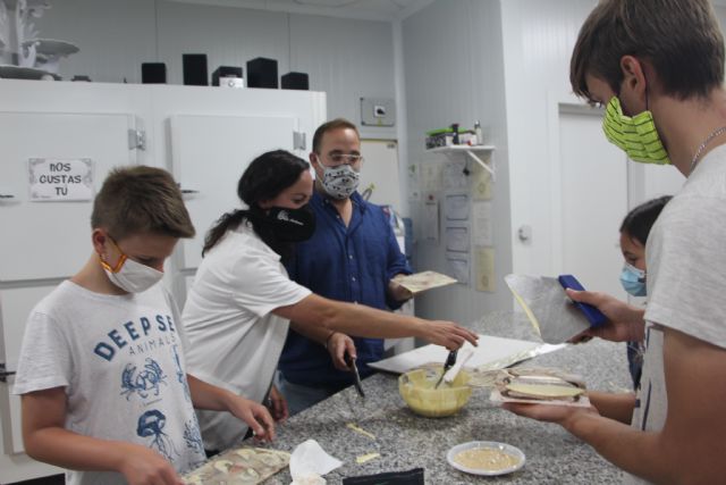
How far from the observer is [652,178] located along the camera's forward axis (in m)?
3.76

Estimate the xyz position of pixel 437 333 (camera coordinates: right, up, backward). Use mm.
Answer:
(208, -254, -1504)

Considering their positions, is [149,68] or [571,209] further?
[571,209]

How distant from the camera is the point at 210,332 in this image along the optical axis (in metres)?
1.53

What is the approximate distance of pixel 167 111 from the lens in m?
2.81

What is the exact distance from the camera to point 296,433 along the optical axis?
132cm

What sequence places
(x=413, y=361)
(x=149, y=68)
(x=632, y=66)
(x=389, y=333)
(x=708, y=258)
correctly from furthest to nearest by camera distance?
(x=149, y=68), (x=413, y=361), (x=389, y=333), (x=632, y=66), (x=708, y=258)

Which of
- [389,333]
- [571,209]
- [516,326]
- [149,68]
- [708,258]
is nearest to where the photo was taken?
[708,258]

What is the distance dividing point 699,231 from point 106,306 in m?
1.12

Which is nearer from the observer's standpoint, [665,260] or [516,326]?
[665,260]

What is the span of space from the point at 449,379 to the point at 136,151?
2076 millimetres

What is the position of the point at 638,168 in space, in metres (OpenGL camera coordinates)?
(1.93, 0.52, -3.78)

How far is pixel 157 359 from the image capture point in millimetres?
1250

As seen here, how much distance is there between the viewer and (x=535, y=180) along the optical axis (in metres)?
3.40

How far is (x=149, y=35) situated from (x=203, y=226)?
149 cm

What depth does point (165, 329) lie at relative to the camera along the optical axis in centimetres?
132

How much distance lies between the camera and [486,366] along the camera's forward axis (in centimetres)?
172

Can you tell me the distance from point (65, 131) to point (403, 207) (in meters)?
2.49

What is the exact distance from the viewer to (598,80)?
0.79 m

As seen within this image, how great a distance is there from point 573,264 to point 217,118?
2485 millimetres

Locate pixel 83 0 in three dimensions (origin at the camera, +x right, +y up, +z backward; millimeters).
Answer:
(-1731, 1495, -3328)

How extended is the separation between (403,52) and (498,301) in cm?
212

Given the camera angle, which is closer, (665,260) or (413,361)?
(665,260)
